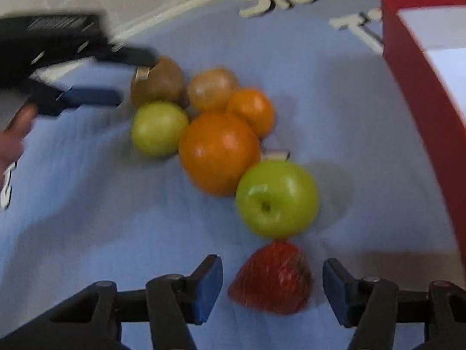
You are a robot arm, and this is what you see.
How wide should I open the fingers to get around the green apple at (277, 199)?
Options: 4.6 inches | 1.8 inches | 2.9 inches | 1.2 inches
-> 1.8 inches
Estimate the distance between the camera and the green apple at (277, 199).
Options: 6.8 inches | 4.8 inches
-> 6.8 inches
